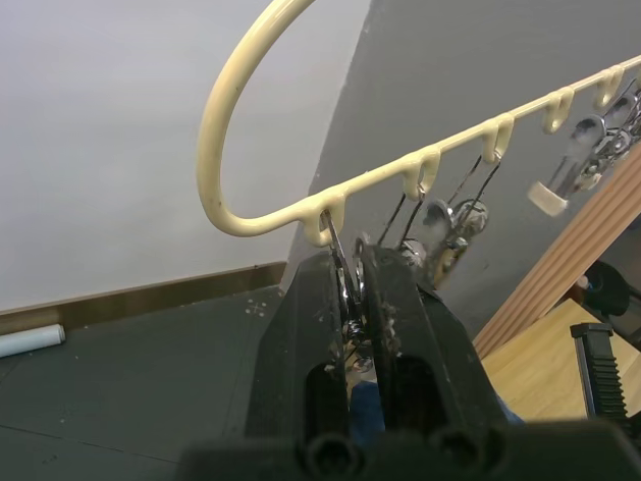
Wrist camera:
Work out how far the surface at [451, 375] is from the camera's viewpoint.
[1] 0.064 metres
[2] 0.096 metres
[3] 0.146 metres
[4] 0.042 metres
[1] 0.064 metres
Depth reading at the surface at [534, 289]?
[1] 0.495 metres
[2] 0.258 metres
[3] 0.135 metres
[1] 0.495 metres
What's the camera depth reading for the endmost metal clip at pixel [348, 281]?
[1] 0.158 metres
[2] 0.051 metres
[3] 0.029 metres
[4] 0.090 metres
[4] 0.090 metres
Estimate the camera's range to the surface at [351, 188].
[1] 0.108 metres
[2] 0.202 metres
[1] 0.108 metres
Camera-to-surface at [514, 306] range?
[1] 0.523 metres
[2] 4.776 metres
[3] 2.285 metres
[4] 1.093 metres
[1] 0.523 metres
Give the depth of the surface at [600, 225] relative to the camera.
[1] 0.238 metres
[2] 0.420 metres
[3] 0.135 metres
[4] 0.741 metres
[2] 0.420 metres
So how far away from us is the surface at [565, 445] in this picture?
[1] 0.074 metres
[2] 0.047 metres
[2] 0.047 metres
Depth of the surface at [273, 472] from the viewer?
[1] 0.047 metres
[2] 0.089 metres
[1] 0.047 metres
